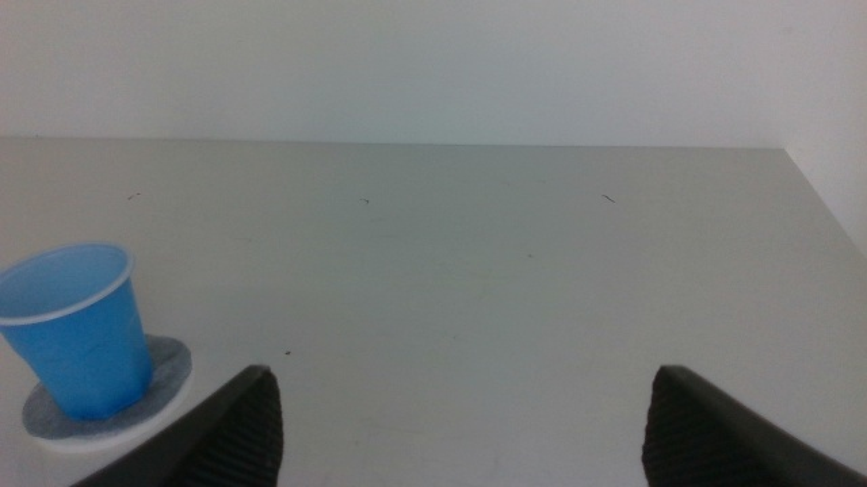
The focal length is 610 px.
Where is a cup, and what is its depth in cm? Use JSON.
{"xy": [71, 323], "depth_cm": 28.6}
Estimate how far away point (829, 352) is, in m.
0.352
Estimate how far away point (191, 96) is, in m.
0.662
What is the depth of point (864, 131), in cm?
57.8
